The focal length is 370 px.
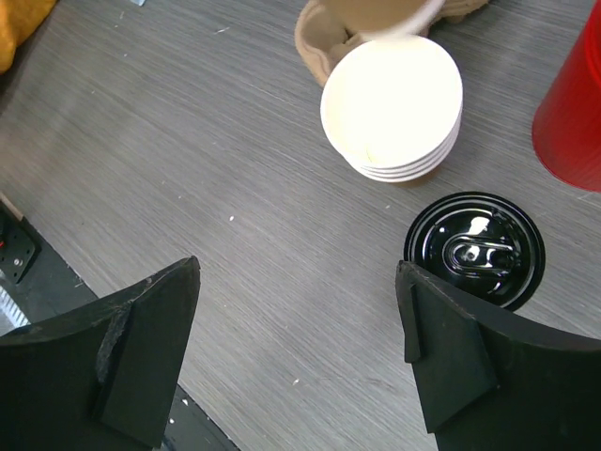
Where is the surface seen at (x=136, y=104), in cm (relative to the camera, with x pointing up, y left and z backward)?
(16.3, 22.5, -49.7)

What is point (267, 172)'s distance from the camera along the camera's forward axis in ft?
1.34

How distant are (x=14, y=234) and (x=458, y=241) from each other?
23.92 inches

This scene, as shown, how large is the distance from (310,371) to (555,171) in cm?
28.2

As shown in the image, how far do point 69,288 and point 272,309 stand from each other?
12.15 inches

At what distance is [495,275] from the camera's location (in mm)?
258

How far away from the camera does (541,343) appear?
0.215ft

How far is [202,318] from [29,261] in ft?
1.00

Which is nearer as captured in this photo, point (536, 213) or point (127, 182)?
point (536, 213)

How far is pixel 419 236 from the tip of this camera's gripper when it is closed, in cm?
15.2

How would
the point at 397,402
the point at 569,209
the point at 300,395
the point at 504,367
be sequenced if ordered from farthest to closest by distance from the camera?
the point at 300,395 → the point at 397,402 → the point at 569,209 → the point at 504,367

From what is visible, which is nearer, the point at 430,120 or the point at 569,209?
the point at 430,120

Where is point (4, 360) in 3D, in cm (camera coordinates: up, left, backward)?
(-2.0, 4.3, -5.3)

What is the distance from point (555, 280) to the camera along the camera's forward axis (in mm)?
296

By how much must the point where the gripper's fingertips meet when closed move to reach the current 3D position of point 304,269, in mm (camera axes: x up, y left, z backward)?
(-27, -6, -228)

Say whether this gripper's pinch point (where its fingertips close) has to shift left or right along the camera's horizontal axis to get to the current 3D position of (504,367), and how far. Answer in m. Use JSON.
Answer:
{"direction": "right", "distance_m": 0.041}

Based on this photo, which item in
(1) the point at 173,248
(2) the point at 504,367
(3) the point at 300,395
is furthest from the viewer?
(1) the point at 173,248

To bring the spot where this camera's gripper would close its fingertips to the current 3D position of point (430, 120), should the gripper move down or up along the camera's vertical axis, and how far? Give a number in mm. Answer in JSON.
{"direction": "up", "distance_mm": 81}

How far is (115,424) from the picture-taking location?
0.279 feet

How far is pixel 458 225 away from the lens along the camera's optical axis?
269mm

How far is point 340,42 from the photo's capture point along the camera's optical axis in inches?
14.46

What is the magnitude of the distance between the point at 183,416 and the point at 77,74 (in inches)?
20.02

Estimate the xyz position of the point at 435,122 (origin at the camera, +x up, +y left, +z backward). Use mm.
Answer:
(62, -80, -221)

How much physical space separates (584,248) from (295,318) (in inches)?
10.19

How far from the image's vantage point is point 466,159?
0.33 m

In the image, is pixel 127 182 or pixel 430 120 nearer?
pixel 430 120

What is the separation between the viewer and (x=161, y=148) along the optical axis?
0.47m
